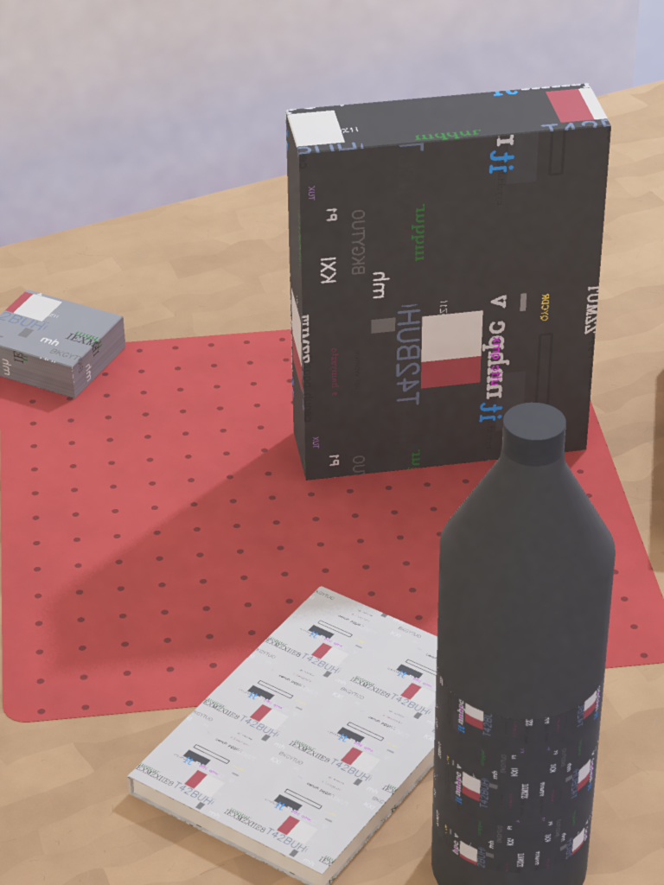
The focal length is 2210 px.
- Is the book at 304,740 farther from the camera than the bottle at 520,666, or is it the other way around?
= book
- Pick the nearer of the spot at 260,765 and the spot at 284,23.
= spot at 260,765
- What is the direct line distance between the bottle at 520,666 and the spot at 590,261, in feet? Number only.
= 1.4
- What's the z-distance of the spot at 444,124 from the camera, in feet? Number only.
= 4.6
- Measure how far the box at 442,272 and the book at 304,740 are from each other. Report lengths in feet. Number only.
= 1.1
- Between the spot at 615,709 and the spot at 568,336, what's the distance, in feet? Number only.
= 0.9
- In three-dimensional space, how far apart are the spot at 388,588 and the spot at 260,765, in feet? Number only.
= 0.6
